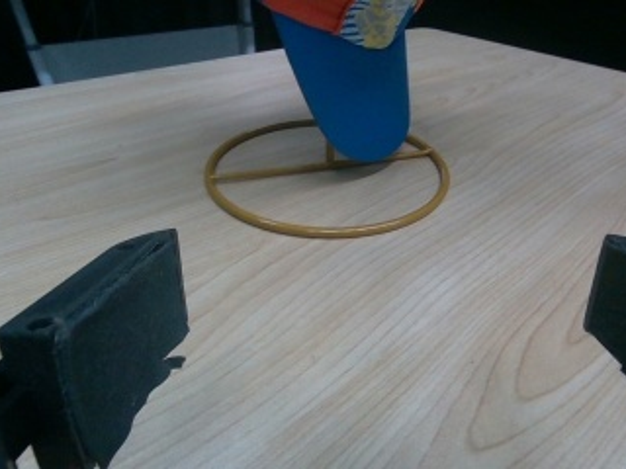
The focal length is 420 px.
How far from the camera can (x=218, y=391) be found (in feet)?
0.489

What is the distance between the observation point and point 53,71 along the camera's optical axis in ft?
4.796

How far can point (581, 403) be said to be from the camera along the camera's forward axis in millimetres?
140

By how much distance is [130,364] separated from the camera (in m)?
0.075

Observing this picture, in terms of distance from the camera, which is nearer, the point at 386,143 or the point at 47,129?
the point at 386,143

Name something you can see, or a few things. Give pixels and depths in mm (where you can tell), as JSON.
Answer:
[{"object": "ring", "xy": [325, 180]}, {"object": "brim", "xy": [353, 88], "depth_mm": 236}]

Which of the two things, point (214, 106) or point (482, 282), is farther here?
point (214, 106)

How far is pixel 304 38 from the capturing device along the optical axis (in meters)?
0.217

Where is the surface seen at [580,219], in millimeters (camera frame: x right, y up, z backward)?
(155, 8, -233)

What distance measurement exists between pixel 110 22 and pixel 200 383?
6.077ft

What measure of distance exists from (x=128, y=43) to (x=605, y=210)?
1685 millimetres

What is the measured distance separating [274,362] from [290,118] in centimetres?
24.8

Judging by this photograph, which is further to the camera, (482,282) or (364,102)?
(364,102)

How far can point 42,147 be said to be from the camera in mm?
313

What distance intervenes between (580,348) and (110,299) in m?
0.168

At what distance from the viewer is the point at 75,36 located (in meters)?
1.581

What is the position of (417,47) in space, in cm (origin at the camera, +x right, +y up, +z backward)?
(14.7, 26.1, -58.0)

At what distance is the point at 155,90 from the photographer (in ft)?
1.367
